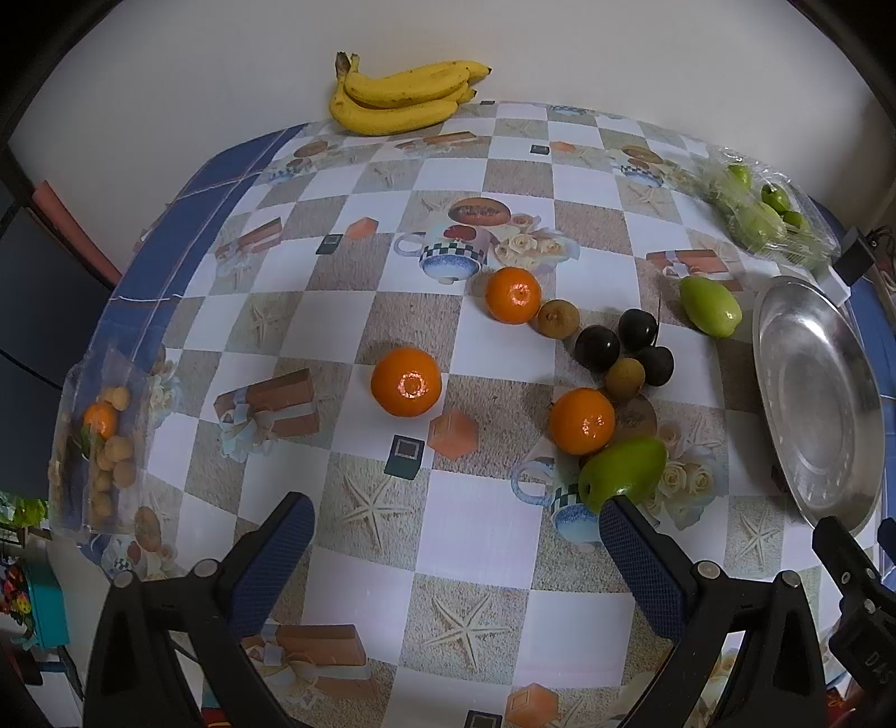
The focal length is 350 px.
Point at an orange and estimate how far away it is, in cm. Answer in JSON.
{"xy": [406, 382], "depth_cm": 18.8}
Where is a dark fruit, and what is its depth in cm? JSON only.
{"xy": [595, 350], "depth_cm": 19.6}
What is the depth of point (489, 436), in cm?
20.3
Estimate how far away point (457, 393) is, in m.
0.216
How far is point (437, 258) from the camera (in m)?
0.255
